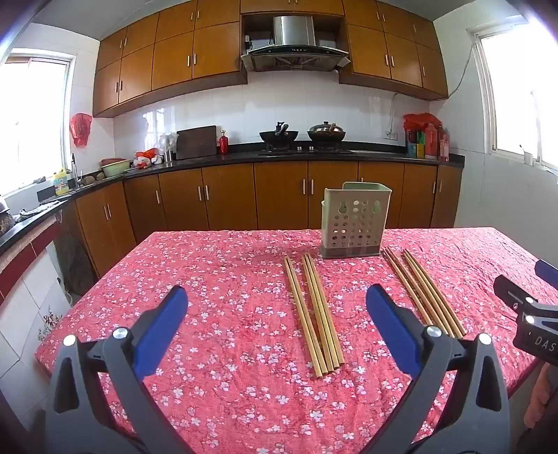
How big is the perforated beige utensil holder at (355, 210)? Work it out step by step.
Actual size ≈ 15.8 cm
Edge pixels: (355, 257), (357, 182)
Size in pixels = √((357 − 355)² + (257 − 182)²) = 75 px
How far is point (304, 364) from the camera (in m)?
0.211
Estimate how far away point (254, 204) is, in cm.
157.7
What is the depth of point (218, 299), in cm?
32.2
